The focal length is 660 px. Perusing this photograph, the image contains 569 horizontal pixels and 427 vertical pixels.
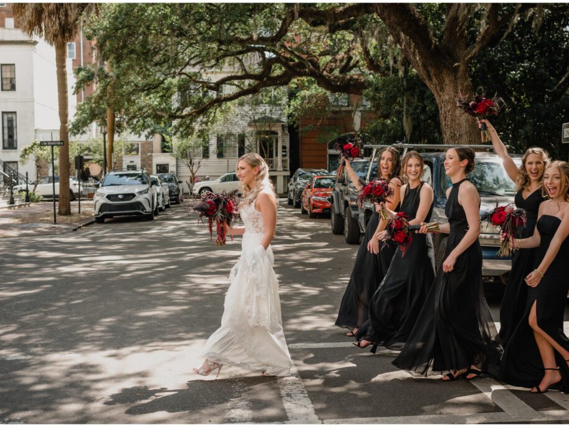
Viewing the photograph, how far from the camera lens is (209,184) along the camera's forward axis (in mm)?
40744

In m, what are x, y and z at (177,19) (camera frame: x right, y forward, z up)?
(-3.34, 20.54, 6.04)

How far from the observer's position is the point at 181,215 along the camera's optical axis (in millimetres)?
26275

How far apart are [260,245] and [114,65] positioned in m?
18.5

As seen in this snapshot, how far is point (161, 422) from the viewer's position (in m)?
4.51

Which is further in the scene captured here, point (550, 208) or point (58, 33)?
point (58, 33)

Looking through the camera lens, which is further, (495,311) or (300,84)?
(300,84)

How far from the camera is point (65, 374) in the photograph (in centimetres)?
568

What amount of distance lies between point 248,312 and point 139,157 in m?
55.4

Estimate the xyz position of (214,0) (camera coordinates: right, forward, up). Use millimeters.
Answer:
(-1999, 18716, 6031)

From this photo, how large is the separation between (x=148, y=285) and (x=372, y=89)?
43.4 ft

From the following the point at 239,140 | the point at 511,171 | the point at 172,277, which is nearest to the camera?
the point at 511,171

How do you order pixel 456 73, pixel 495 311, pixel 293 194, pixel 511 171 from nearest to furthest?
pixel 511 171, pixel 495 311, pixel 456 73, pixel 293 194

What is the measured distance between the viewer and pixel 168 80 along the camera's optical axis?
28.2 metres

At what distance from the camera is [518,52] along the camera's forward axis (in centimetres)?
1876

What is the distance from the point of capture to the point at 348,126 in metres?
46.8

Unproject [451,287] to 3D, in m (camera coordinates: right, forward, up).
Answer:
(1.39, 5.48, -0.61)

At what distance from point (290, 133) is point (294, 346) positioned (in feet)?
149

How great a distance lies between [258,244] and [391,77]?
51.2 ft

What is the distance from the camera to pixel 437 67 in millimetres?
14927

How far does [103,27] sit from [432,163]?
15.2m

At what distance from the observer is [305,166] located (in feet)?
164

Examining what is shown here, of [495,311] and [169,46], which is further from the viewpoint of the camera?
[169,46]
